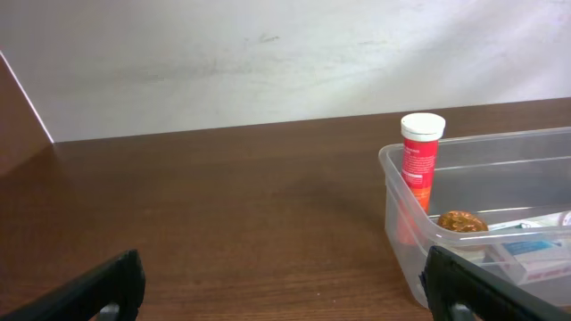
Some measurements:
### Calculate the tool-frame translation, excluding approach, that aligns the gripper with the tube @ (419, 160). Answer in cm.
11.6 to the right / 3.7 down

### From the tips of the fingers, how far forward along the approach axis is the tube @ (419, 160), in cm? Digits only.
15.4

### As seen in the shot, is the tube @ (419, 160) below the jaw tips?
no

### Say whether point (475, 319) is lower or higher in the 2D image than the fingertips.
lower

